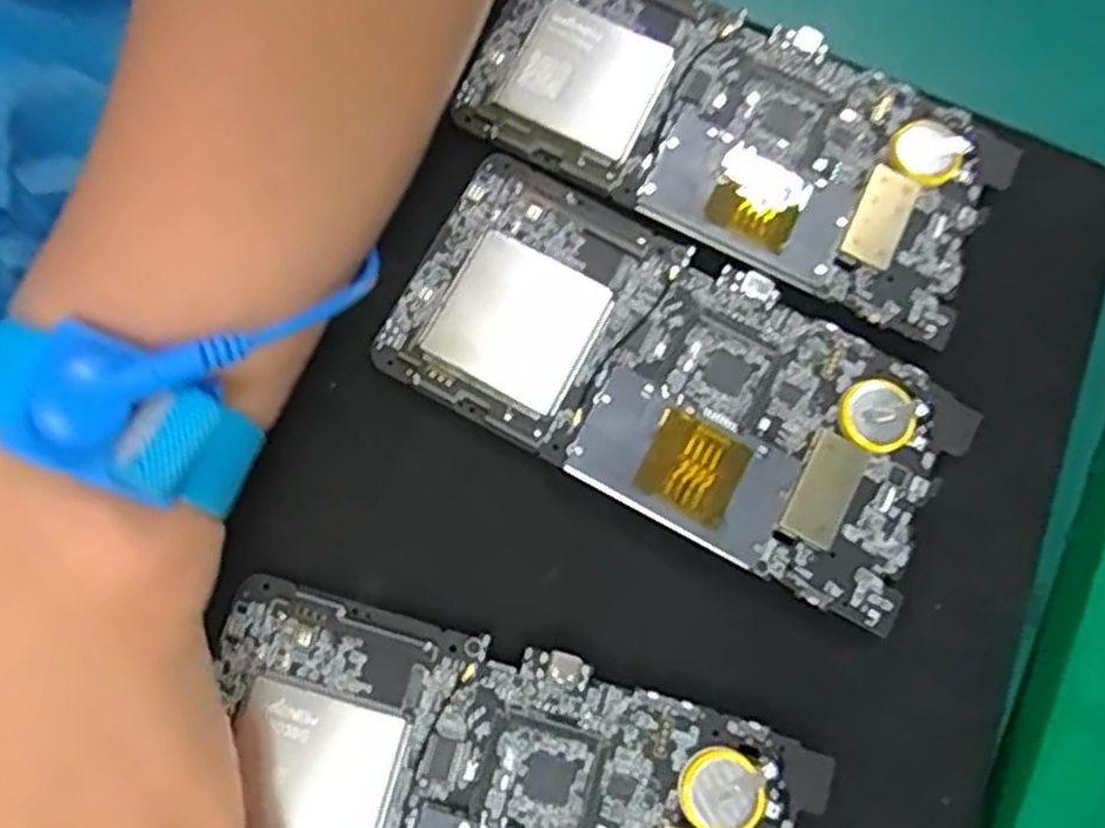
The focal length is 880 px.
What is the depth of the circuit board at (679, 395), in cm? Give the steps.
Edge pixels: (431, 248), (919, 515)
True size ≈ 15.3 cm
Size in pixels = √((919 − 431)² + (515 − 248)²) = 556 px
Distance = focal length × true size / size in pixels = 880 × 15.3 / 556 = 24.2 cm
